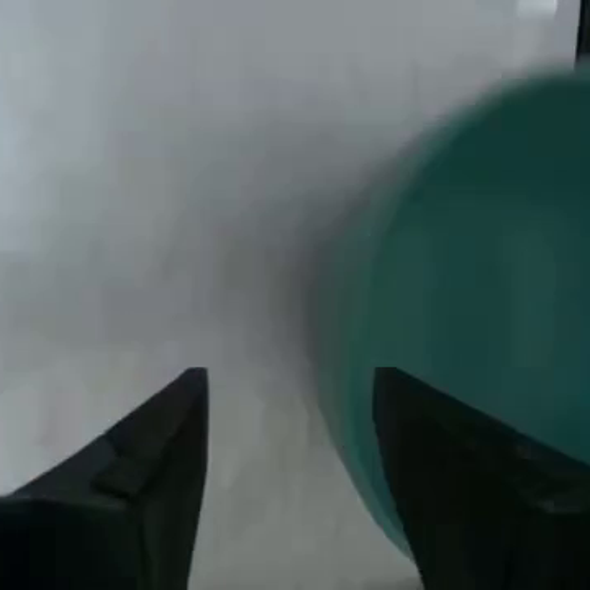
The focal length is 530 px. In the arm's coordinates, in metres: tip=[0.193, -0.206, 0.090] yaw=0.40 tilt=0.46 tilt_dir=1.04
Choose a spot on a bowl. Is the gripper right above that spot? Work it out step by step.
Bowl: at (567, 246)
Going straight down, the gripper lands at: (162, 322)
Error right in the image ≈ 0.172 m
Error up in the image ≈ 0.032 m
Image right, in the arm's axes = (cos(yaw), sin(yaw)) = (cos(0.40), sin(0.40)) = (0.921, 0.389)
Image up, in the arm's axes = (-sin(yaw), cos(yaw)) = (-0.389, 0.921)
Move = error right × image right + error up × image up = 0.172 × (0.921, 0.389) + 0.032 × (-0.389, 0.921) = (0.146, 0.096) m
Goal = tip + move = (0.193, -0.206) + (0.146, 0.096) = (0.339, -0.110) m
Distance to move = √(0.146² + 0.096²) = 0.175 m
Lined up (within 0.02 m)? 0.175 ≥ 0.02, so no
